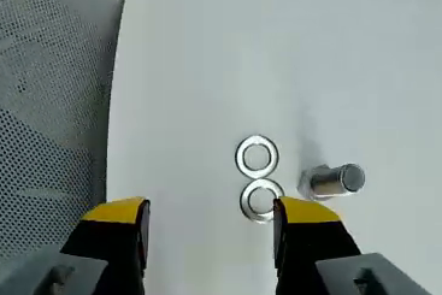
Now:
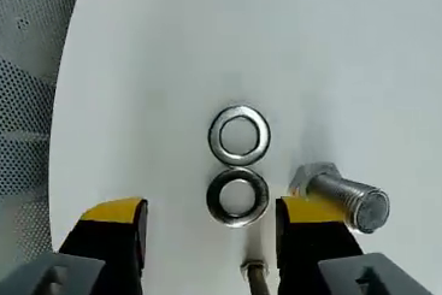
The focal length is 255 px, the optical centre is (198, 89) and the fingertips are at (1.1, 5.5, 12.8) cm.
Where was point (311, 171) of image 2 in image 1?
[311, 172]
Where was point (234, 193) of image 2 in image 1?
[259, 197]
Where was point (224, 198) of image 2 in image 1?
[252, 201]
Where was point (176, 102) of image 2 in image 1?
[206, 139]
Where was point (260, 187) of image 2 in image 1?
[277, 190]
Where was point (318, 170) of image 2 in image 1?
[315, 170]
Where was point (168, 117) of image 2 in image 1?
[201, 150]
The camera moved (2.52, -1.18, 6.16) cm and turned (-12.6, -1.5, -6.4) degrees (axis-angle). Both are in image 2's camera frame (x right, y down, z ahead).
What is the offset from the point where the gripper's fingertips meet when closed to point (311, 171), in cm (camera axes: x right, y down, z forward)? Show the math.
In image 1: (311, 172)
Lens distortion: too large to triangulate
Depth by eye ≈ 13.4 cm
Right of the camera ≈ 6.6 cm
Down from the camera ≈ 4.8 cm
From the fingertips = (right, down, depth) - fingertips = (6.6, 4.8, 13.4) - (1.1, 5.5, 12.8) = (5.5, -0.7, 0.6) cm
Between the fingers? no
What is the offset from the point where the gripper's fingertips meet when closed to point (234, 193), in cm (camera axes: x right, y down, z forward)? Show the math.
In image 1: (259, 197)
Lens distortion: too large to triangulate
Depth by eye ≈ 14.2 cm
Right of the camera ≈ 2.1 cm
Down from the camera ≈ 6.2 cm
From the fingertips = (right, down, depth) - fingertips = (2.1, 6.2, 14.2) - (1.1, 5.5, 12.8) = (1.0, 0.7, 1.4) cm
Between the fingers? maybe
